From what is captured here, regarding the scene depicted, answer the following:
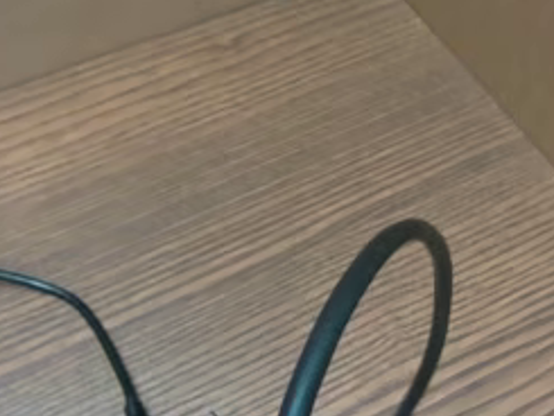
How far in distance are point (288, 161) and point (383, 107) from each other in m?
0.066

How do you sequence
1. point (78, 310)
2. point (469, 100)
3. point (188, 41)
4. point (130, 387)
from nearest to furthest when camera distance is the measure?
point (130, 387), point (78, 310), point (469, 100), point (188, 41)

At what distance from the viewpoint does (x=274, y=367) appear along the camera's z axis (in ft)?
1.079

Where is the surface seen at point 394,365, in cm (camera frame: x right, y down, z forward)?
(5.3, 7.1, 32.9)

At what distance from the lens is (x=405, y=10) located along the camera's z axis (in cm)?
46.2

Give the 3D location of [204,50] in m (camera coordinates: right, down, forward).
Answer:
(-0.043, -0.094, 0.444)

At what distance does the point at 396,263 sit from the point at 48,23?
0.230 metres

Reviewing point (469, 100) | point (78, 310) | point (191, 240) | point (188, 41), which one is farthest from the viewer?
point (188, 41)

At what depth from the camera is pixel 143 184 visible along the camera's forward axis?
1.273ft

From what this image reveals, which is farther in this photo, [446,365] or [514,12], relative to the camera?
[514,12]

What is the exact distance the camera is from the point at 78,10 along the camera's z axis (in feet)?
1.346

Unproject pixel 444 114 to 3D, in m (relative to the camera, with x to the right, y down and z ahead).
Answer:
(0.094, -0.053, 0.412)

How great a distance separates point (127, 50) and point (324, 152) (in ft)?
0.458

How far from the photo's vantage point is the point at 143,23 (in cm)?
43.8

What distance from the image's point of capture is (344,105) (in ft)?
1.370

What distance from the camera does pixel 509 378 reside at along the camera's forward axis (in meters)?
0.324

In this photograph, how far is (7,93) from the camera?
1.392ft

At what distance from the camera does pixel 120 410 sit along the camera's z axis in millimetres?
319

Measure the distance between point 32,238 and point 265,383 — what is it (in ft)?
0.459

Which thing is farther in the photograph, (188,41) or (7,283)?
(188,41)

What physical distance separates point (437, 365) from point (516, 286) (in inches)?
2.32

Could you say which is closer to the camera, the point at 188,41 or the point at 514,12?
the point at 514,12
